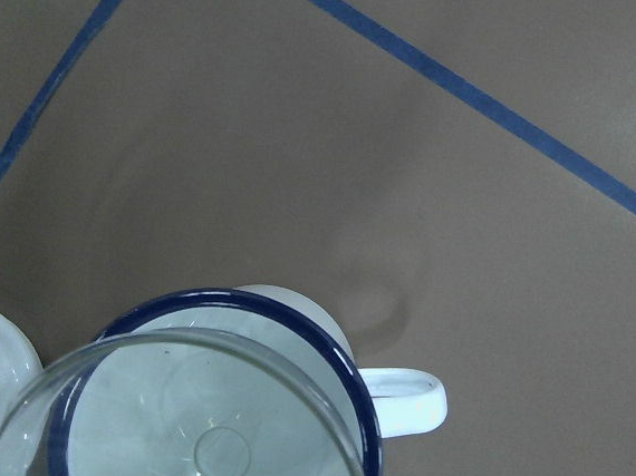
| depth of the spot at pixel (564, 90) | 10in |
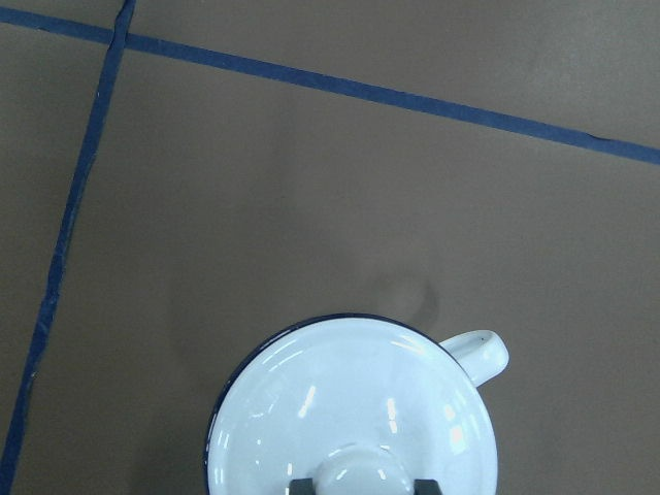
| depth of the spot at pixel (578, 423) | 11in |
